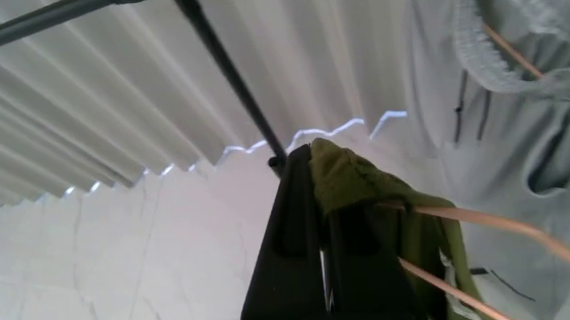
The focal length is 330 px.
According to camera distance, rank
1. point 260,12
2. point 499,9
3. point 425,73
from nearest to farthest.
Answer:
point 499,9 → point 425,73 → point 260,12

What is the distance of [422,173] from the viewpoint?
1.313 metres

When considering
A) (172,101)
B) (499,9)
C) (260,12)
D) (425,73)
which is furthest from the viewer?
(172,101)

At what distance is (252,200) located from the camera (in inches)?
59.78

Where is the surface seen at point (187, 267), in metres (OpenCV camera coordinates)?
(-0.431, 0.479, 1.438)

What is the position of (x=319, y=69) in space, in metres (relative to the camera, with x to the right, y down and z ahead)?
(0.133, -0.341, 1.236)

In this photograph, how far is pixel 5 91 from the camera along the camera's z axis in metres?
1.248

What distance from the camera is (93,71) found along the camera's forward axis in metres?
1.184

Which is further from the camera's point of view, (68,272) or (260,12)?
(68,272)

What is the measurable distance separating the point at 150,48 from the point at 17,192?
58.07 inches

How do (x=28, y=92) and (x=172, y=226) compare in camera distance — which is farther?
(x=172, y=226)

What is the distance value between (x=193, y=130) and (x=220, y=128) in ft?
0.418

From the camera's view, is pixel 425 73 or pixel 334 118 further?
pixel 334 118

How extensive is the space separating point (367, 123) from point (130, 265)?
128.1cm

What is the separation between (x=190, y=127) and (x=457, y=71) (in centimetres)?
124.6

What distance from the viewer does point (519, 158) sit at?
44.8 cm

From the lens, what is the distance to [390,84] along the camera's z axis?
132.0 centimetres

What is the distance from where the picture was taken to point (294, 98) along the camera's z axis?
54.07 inches

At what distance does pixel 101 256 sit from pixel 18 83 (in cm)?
87.2

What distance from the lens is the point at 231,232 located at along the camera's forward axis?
1.465m

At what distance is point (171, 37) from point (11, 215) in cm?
174.8

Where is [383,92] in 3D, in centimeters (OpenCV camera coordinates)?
(41.1, -27.9, 135.8)

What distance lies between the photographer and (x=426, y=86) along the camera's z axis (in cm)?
52.1
